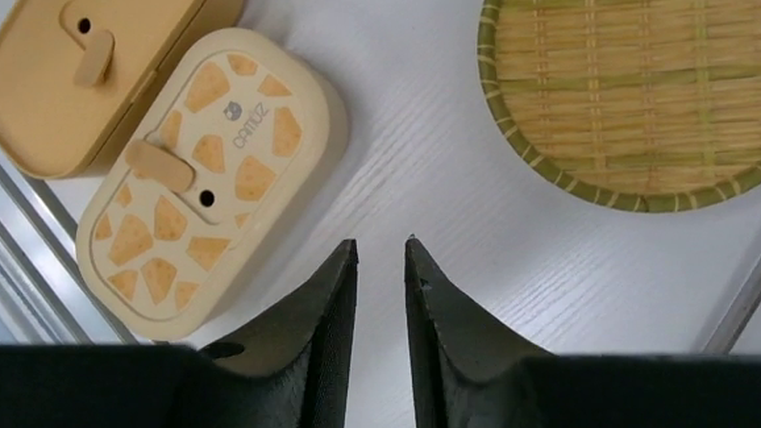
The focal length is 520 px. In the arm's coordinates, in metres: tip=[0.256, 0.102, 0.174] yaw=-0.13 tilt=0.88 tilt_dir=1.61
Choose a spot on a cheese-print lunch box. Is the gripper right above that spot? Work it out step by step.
Cheese-print lunch box: pixel (240, 137)
Spot straight below the gripper: (437, 211)
Gap right in the picture: about -0.105 m
Gap up in the picture: about 0.042 m
Picture right, in the arm's axes = (cos(yaw), sin(yaw)) = (cos(-0.13), sin(-0.13)) = (0.992, -0.130)
Picture up, in the arm's axes = (-sin(yaw), cos(yaw)) = (0.130, 0.992)
Move = gap right * picture right + gap up * picture up = -0.105 * (0.992, -0.130) + 0.042 * (0.130, 0.992) = (-0.099, 0.055) m
Goal = tip + move = (0.256, 0.102) + (-0.099, 0.055) = (0.157, 0.157) m
Distance to move = sqrt((-0.099)^2 + 0.055^2) = 0.113 m
Lined up (within 0.02 m)? 0.113 >= 0.02, so no
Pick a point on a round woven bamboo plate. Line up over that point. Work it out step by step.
Round woven bamboo plate: pixel (647, 19)
Spot straight below the gripper: (437, 211)
Gap right in the picture: about 0.114 m
Gap up in the picture: about 0.106 m
Picture right, in the arm's axes = (cos(yaw), sin(yaw)) = (cos(-0.13), sin(-0.13)) = (0.992, -0.130)
Picture up, in the arm's axes = (-sin(yaw), cos(yaw)) = (0.130, 0.992)
Move = gap right * picture right + gap up * picture up = 0.114 * (0.992, -0.130) + 0.106 * (0.130, 0.992) = (0.127, 0.090) m
Goal = tip + move = (0.256, 0.102) + (0.127, 0.090) = (0.383, 0.192) m
Distance to move = sqrt(0.127^2 + 0.090^2) = 0.156 m
Lined up to begin with (within 0.02 m)? 0.156 >= 0.02, so no
